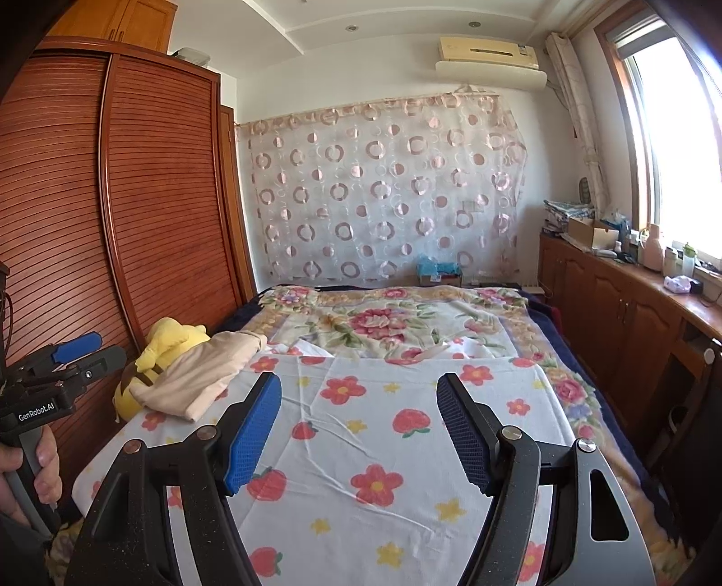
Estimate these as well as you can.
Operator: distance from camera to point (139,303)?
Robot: Its depth is about 78.2 centimetres.
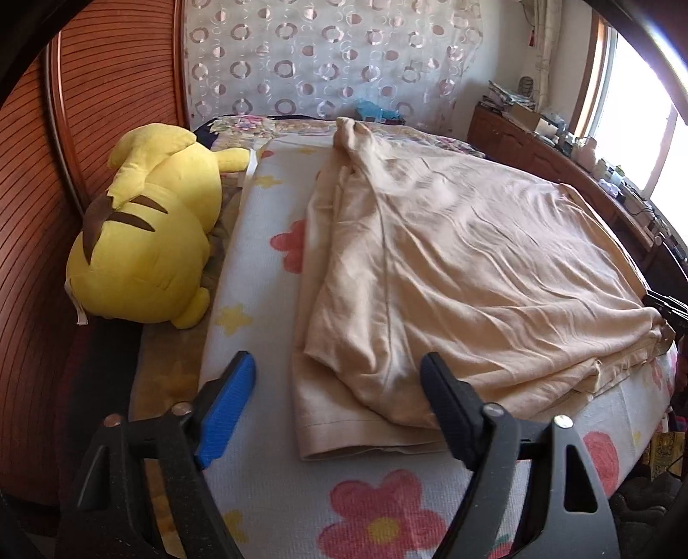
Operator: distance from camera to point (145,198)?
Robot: Its depth is about 31.7 centimetres.
